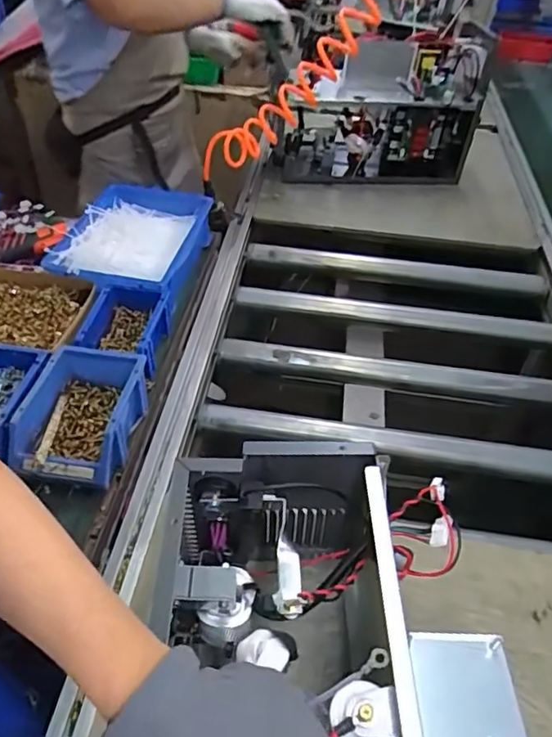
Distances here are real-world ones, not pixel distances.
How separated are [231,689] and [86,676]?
7.8 cm

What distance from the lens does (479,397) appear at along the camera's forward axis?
0.940 meters

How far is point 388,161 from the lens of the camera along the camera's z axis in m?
1.339

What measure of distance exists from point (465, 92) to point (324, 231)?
41.7 centimetres

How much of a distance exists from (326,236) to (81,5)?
0.628 meters

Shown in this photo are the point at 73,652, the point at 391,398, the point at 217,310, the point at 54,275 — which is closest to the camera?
the point at 73,652

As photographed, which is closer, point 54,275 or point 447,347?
point 54,275

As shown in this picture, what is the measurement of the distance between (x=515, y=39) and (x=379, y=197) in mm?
1130

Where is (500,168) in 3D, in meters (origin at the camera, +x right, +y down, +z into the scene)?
(0.550, -0.491, 1.425)

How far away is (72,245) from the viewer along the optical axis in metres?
0.922

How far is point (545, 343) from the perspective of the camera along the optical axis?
1.020 m

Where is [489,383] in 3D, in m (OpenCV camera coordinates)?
(0.341, 0.024, 0.926)

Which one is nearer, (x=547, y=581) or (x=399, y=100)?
(x=547, y=581)

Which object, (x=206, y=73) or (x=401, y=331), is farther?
(x=206, y=73)

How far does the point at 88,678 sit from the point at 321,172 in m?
1.220

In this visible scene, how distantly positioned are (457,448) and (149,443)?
0.433m

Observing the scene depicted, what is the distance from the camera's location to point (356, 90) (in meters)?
1.225

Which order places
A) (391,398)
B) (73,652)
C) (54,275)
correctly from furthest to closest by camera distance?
(391,398)
(54,275)
(73,652)

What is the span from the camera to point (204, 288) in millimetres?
1022

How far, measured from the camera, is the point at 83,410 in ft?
2.429

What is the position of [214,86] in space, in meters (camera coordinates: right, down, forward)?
(-0.179, -0.822, 1.667)

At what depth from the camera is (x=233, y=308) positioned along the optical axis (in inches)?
43.83

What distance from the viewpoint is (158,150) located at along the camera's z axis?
4.507 feet
